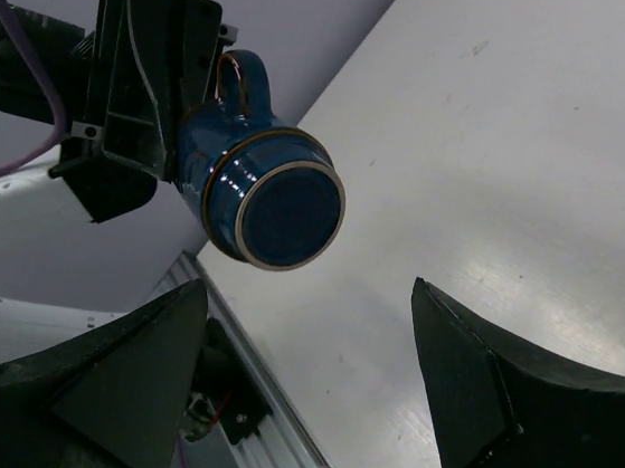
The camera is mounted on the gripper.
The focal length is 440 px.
Q: Where along the depth axis is the spot at pixel (x=153, y=139), counting from the camera?
A) 50.1 centimeters B) 23.3 centimeters
A: B) 23.3 centimeters
Q: Could you estimate how far the spot at pixel (x=208, y=5) is from the camera?
A) 7.7 centimeters B) 25.4 centimeters C) 13.9 centimeters
A: B) 25.4 centimeters
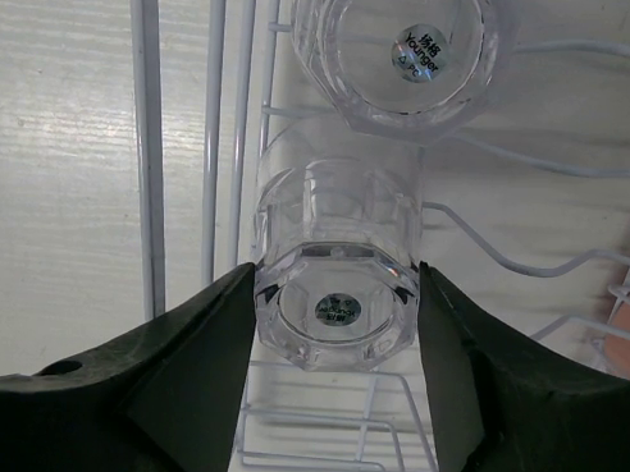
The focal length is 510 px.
Q: Where along the depth axis is the spot at pixel (x=466, y=390), counting from the camera?
A) 3.9 centimeters B) 12.1 centimeters C) 6.9 centimeters
A: C) 6.9 centimeters
Q: Could you estimate how far the spot at pixel (x=91, y=198) is from the camera?
A) 15.7 centimeters B) 22.7 centimeters
A: B) 22.7 centimeters
